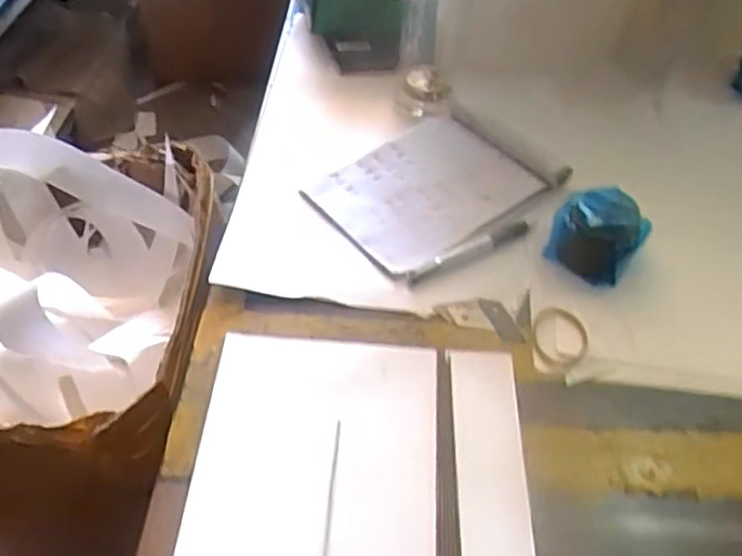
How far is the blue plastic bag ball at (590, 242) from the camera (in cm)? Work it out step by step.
Opposite edges: (625, 192), (569, 271)
Actual span ≈ 7.9 cm
Apparent span = √((625 − 569)² + (271 − 192)²) = 97 px
Focal length ≈ 710 px
Distance = focal length × actual span / apparent span = 710 × 7.9 / 97 = 57.8 cm
